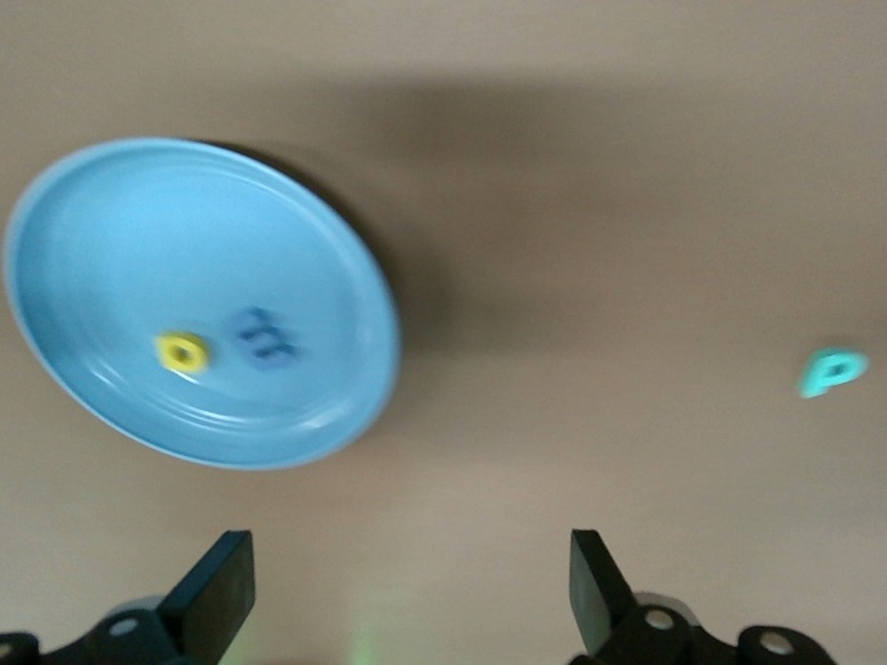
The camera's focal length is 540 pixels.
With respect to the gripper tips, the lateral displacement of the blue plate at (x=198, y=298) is 12.7 cm left.
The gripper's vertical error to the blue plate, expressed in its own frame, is 7.3 cm up.
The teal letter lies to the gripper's right.
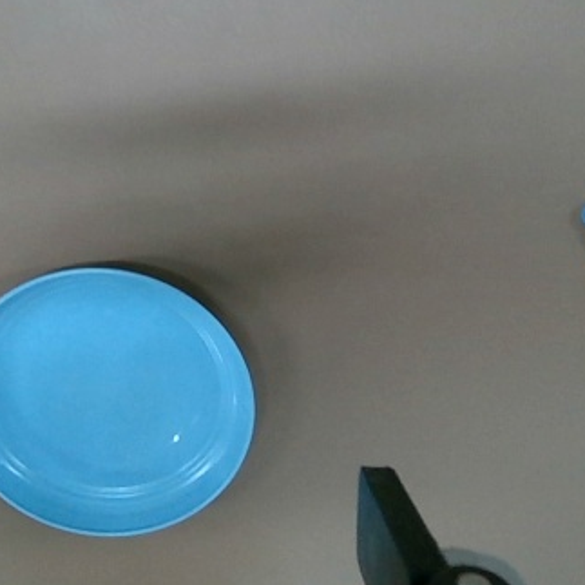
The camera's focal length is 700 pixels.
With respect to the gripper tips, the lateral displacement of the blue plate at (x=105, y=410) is 5.3 cm left.
